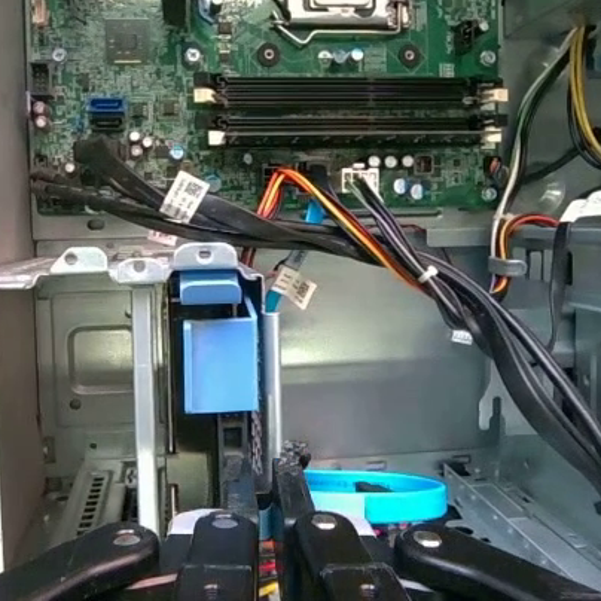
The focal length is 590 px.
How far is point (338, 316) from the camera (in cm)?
33.2
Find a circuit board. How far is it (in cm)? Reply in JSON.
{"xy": [103, 39], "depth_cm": 29.5}
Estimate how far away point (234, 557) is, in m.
0.10
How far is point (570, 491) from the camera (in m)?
0.28
